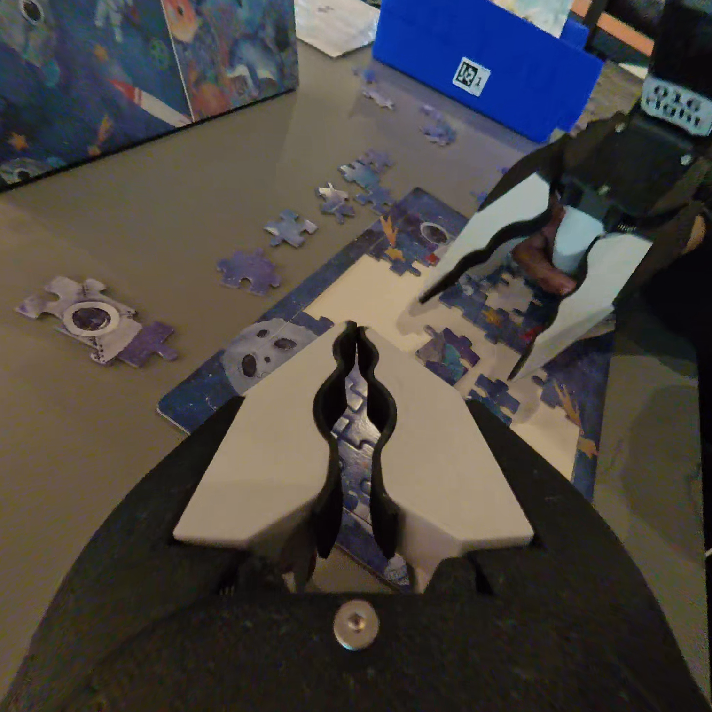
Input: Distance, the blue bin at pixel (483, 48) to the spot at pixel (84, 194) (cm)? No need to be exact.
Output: The distance is about 49 cm.
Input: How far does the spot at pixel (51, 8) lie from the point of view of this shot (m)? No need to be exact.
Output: Estimated at 0.21 m.
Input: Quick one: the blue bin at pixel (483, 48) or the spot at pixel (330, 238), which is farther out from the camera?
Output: The blue bin at pixel (483, 48) lies farther out.
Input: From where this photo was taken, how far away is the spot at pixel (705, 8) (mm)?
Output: 144 mm, roughly.
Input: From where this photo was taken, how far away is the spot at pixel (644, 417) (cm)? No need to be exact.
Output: That's 27 cm.
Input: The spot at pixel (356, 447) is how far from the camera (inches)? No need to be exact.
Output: It's roughly 7 in from the lens.
